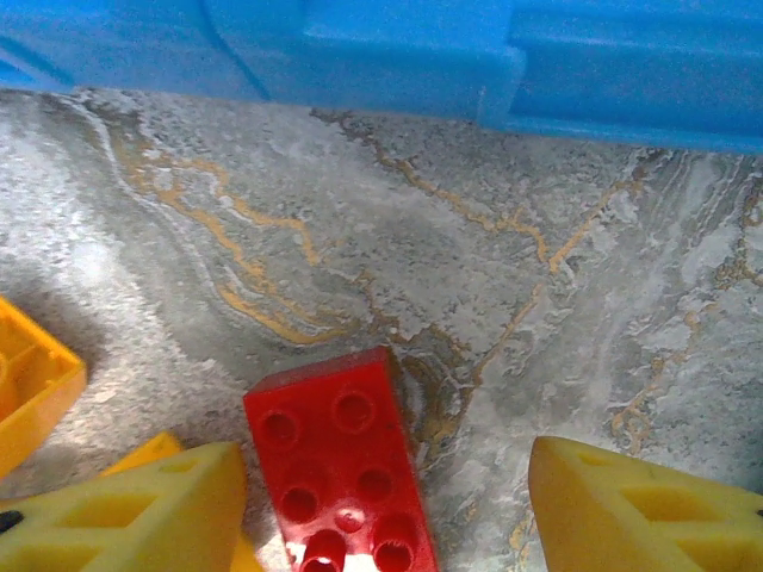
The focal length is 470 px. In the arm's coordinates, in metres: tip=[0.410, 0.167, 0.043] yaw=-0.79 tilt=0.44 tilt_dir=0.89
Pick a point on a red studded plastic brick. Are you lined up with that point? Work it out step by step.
Red studded plastic brick: at (340, 466)
Going straight down, the gripper lands at: (388, 458)
Error right in the picture ≈ -0.011 m
Error up in the picture ≈ -0.002 m
Picture right, in the arm's axes = (cos(yaw), sin(yaw)) = (cos(-0.79), sin(-0.79)) = (0.704, -0.710)
Picture up, in the arm's axes = (-sin(yaw), cos(yaw)) = (0.710, 0.704)
Move = error right × picture right + error up × picture up = -0.011 × (0.704, -0.710) + (-0.002) × (0.710, 0.704) = (-0.009, 0.006) m
New position = tip + move = (0.410, 0.167) + (-0.009, 0.006) = (0.401, 0.173) m
Distance to move = √((-0.009)² + 0.006²) = 0.011 m
Lined up (within 0.02 m)? 0.011 < 0.02, so yes
